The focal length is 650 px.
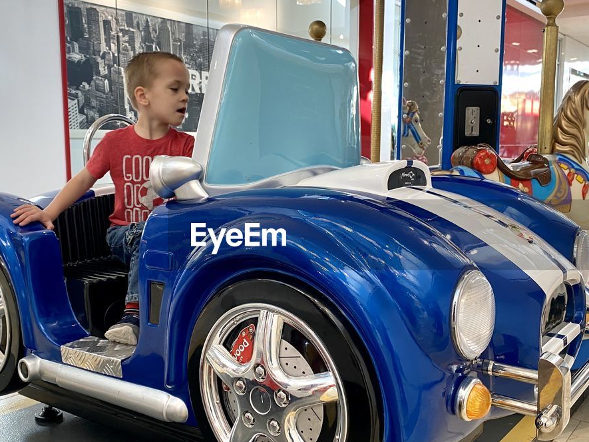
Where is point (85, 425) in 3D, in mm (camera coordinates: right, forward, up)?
(-721, 2231, -704)

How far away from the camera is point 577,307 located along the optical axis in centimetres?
206

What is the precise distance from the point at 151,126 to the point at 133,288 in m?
0.57

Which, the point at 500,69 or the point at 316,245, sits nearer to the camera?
the point at 316,245

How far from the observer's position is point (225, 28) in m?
1.78

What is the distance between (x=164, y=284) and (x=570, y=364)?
3.32 feet

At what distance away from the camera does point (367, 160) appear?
244 centimetres

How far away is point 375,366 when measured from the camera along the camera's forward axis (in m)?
1.31

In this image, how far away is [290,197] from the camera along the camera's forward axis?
1593mm

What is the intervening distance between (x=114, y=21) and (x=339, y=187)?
552cm

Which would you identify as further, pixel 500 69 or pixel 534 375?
pixel 500 69

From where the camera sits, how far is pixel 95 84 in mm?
6360

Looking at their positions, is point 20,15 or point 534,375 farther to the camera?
point 20,15

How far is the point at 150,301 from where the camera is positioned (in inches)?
68.9

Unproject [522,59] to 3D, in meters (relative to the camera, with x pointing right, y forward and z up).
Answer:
(5.82, 16.74, 4.13)

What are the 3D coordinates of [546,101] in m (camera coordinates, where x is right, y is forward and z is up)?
(1.52, 3.92, 0.72)

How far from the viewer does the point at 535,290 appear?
170 centimetres

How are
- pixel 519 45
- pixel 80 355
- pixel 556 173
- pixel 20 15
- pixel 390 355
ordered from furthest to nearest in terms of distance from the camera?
pixel 519 45
pixel 20 15
pixel 556 173
pixel 80 355
pixel 390 355

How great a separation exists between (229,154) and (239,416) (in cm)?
70

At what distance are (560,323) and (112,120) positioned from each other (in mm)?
1856

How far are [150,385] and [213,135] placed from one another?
2.27 feet

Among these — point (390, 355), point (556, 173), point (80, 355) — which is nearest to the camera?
point (390, 355)

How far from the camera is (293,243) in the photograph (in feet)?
4.59
